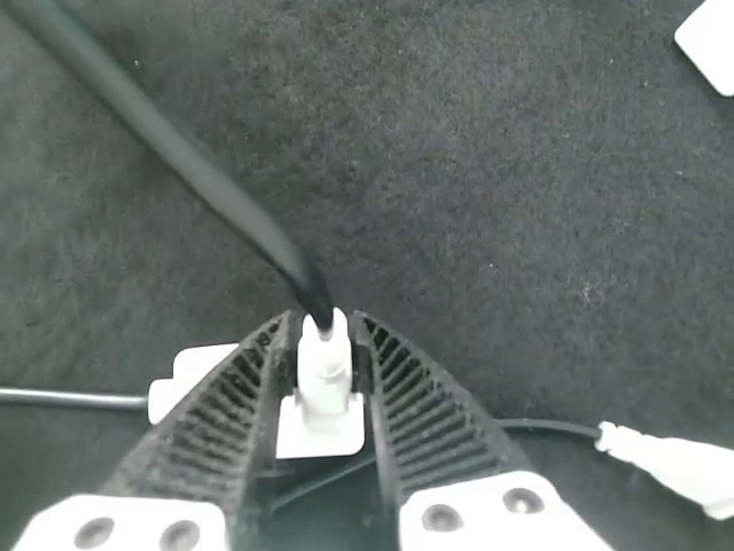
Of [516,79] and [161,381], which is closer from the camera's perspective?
[161,381]

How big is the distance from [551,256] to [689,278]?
0.139 ft

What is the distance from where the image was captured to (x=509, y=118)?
160 mm

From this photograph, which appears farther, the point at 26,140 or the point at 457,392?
the point at 26,140

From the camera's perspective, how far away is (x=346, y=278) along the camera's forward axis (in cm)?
15.2

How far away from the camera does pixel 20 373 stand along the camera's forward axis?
144 mm

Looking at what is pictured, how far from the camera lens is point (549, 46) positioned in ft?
0.538

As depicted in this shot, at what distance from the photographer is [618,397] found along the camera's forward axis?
15.1 cm

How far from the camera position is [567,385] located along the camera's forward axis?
0.151m

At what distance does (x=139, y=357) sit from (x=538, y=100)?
0.141 m

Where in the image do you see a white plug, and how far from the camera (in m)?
(322, 428), 0.124 m

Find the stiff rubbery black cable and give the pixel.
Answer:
[173, 150]

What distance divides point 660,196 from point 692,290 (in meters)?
0.030

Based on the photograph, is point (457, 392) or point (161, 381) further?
point (161, 381)

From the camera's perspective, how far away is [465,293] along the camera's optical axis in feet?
0.501

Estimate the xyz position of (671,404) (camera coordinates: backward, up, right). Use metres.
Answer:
(-0.151, -0.040, 0.090)

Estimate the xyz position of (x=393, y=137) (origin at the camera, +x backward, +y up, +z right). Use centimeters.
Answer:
(-15.8, 3.9, 1.0)

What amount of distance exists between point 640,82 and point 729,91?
0.029m

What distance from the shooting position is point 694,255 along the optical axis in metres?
0.157
